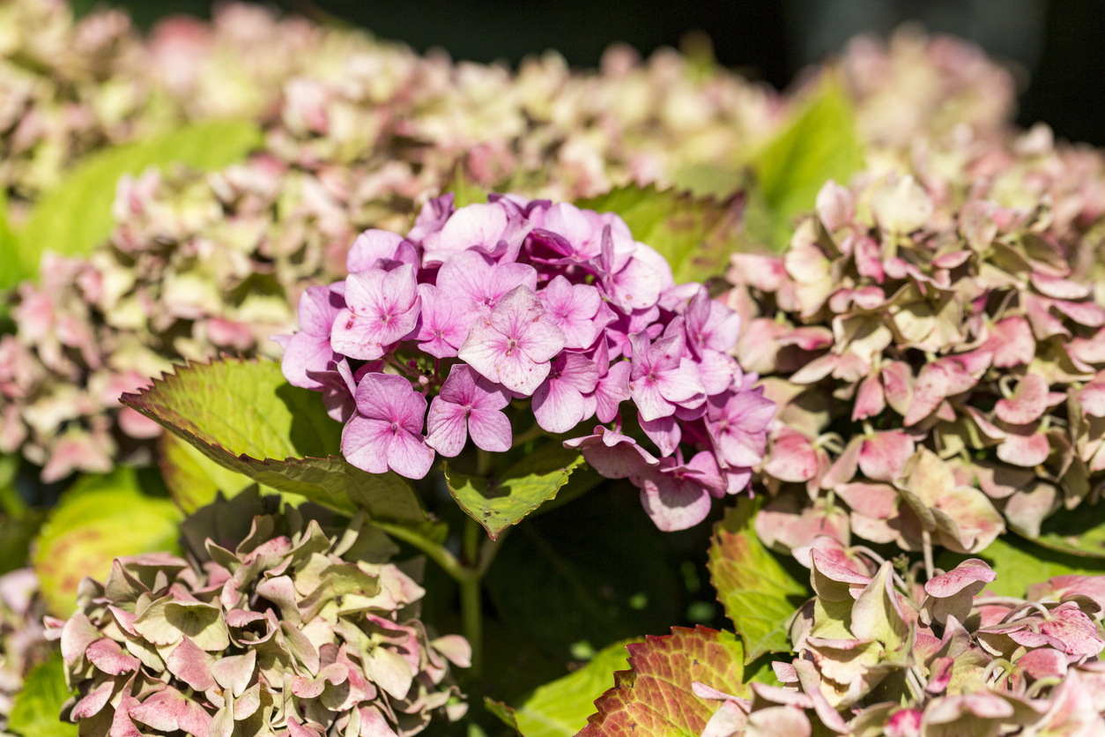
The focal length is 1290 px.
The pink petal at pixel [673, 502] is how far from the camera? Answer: approximately 13.8 inches
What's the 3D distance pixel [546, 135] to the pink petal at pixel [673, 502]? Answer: approximately 9.0 inches
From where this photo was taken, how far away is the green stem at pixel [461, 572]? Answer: approximately 15.0 inches
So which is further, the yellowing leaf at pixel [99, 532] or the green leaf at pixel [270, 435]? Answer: the yellowing leaf
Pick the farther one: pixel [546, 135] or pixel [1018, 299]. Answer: pixel [546, 135]
